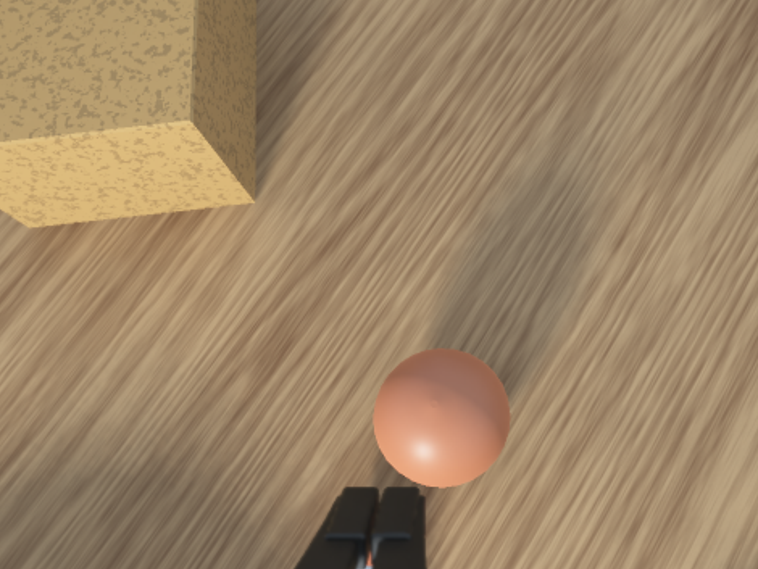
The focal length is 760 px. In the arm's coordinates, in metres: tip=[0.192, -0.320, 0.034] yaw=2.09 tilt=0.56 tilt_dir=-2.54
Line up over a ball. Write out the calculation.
Ball: pixel (442, 418)
Spot straight below the gripper: (435, 519)
Offset right in the image ≈ 0.006 m
Offset up in the image ≈ 0.024 m
Image right, in the arm's axes = (cos(yaw), sin(yaw)) = (cos(2.09), sin(2.09)) = (-0.496, 0.868)
Image up, in the arm's axes = (-sin(yaw), cos(yaw)) = (-0.868, -0.496)
Move = offset right · image right + offset up · image up = 0.006 · (-0.496, 0.868) + 0.024 · (-0.868, -0.496) = (-0.024, -0.007) m
Target = tip + move = (0.192, -0.320) + (-0.024, -0.007) = (0.168, -0.327) m
Length of the move = √((-0.024)² + (-0.007)²) = 0.025 m
Lined up before moving (within 0.02 m)? 0.025 ≥ 0.02, so no
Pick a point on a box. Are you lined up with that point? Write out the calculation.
Box: pixel (95, 63)
Spot straight below the gripper: (435, 519)
Offset right in the image ≈ -0.099 m
Offset up in the image ≈ 0.128 m
Image right, in the arm's axes = (cos(yaw), sin(yaw)) = (cos(2.09), sin(2.09)) = (-0.496, 0.868)
Image up, in the arm's axes = (-sin(yaw), cos(yaw)) = (-0.868, -0.496)
Move = offset right · image right + offset up · image up = -0.099 · (-0.496, 0.868) + 0.128 · (-0.868, -0.496) = (-0.062, -0.149) m
Target = tip + move = (0.192, -0.320) + (-0.062, -0.149) = (0.130, -0.469) m
Length of the move = √((-0.062)² + (-0.149)²) = 0.161 m
Lined up (within 0.02 m)? 0.161 ≥ 0.02, so no
